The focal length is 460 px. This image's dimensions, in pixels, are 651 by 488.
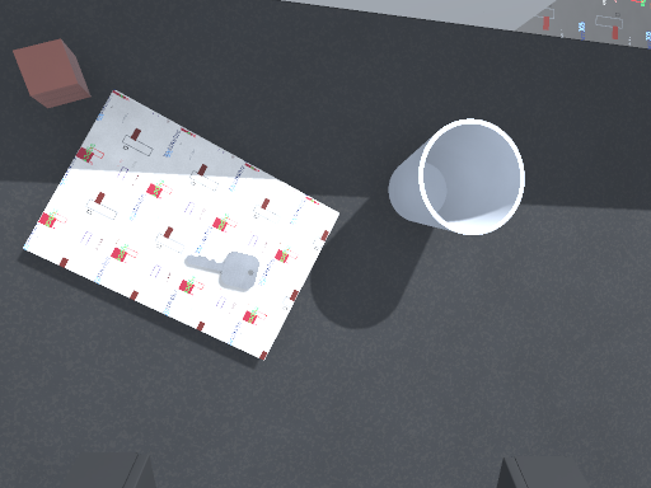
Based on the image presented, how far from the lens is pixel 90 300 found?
32.5 centimetres

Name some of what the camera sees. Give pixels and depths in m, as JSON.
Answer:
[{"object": "key", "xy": [232, 268], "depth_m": 0.330}, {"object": "cube", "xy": [51, 73], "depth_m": 0.291}, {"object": "book", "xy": [177, 211], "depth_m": 0.326}, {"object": "cup", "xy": [460, 179], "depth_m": 0.356}]

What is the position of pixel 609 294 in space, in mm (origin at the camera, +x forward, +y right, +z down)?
(413, 253, 45)

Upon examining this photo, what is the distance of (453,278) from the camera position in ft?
1.25

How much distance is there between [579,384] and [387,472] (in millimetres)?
187

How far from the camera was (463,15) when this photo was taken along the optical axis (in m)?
1.05

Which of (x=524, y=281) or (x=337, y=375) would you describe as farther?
(x=524, y=281)

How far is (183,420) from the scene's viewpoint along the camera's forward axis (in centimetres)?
33.9

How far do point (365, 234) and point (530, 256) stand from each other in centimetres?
14.8

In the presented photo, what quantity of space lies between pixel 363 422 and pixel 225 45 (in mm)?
307

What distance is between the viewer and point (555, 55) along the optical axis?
0.40 meters

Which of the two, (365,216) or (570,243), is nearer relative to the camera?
(365,216)

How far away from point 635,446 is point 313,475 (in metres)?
0.30

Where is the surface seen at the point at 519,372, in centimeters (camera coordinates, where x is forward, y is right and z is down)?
(39.5, 16.5, 11.0)

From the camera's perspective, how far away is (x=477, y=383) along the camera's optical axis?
0.39 m

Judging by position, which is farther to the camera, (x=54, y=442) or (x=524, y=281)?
(x=524, y=281)

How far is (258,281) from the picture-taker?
1.109 feet

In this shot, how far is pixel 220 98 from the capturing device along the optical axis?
0.34 metres
